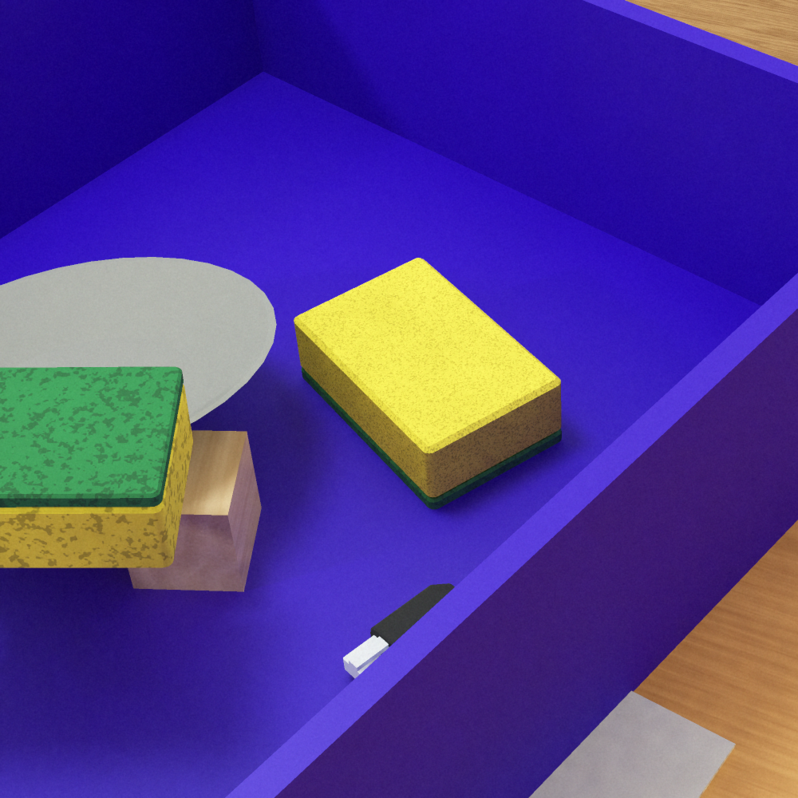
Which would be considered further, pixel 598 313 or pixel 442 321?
pixel 598 313

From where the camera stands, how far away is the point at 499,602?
0.50m

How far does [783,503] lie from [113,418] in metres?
0.25

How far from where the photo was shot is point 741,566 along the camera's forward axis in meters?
0.64

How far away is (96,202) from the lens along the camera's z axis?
843mm

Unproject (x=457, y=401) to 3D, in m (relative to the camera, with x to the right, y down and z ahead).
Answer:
(0.023, 0.001, 0.674)

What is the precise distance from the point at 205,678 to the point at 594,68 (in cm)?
30.8

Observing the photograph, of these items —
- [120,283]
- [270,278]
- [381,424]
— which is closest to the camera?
[381,424]

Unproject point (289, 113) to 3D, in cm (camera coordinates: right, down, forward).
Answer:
(-5.6, -14.6, 88.6)

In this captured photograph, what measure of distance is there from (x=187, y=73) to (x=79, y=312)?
0.20 m

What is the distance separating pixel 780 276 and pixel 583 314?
8.5 centimetres

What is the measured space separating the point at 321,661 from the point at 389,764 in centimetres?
13.9

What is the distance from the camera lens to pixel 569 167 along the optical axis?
78.9cm

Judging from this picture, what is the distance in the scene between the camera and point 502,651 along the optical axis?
20.41 inches

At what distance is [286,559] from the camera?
66.7 centimetres

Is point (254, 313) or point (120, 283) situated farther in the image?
point (120, 283)

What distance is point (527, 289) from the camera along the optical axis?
0.77 metres

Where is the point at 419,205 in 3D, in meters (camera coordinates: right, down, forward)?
(0.010, -0.092, 0.822)

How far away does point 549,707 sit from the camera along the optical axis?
564 mm

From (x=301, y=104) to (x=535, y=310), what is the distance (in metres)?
0.20

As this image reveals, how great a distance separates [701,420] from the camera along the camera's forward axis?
0.56m

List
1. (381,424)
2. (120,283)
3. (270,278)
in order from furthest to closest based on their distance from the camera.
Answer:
(270,278)
(120,283)
(381,424)
